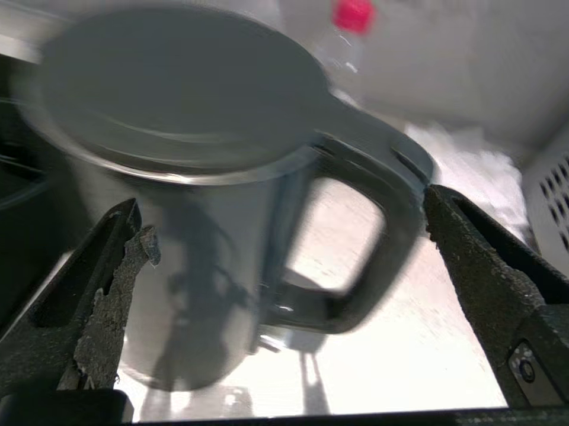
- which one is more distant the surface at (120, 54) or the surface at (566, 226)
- The surface at (566, 226)
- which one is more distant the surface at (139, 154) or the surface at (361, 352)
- The surface at (361, 352)
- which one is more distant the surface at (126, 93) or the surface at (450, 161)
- The surface at (450, 161)
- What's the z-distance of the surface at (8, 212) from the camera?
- 330 mm
